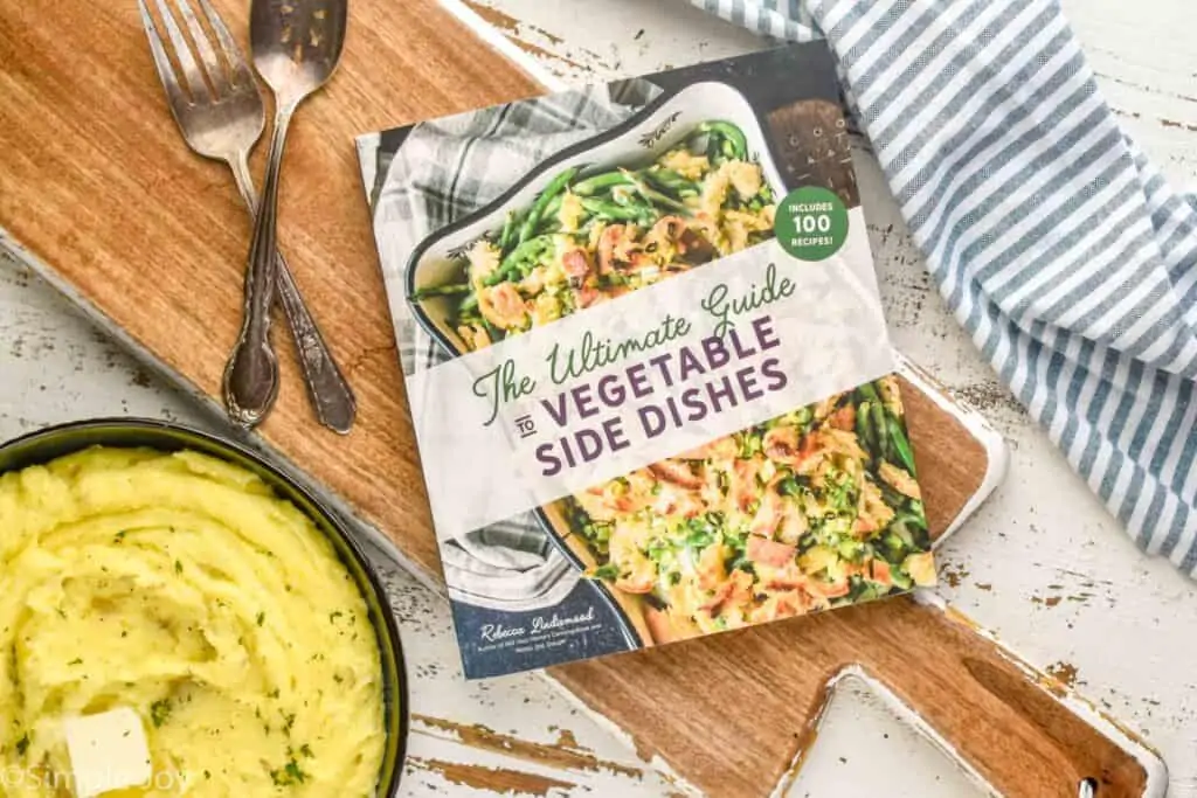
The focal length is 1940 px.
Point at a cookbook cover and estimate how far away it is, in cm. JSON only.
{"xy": [645, 359], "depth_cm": 81.4}
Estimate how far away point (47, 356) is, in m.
0.838
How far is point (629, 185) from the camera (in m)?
0.815
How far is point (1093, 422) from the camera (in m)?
0.836
